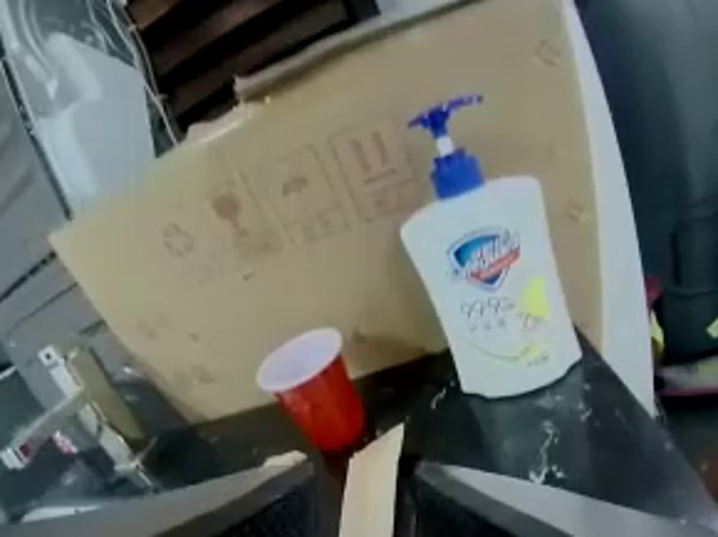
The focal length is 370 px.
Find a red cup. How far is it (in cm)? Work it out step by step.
Location: (313, 389)
Edges: (283, 408), (353, 384)
Apparent size = sqrt((353 - 283)^2 + (408 - 384)^2) = 74 px
True size ≈ 5.4 cm
Depth = focal length * true size / apparent size = 370 * 5.4 / 74 = 27.0 cm
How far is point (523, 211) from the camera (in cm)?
20.8
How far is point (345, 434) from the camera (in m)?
0.274
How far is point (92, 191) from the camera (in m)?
0.629
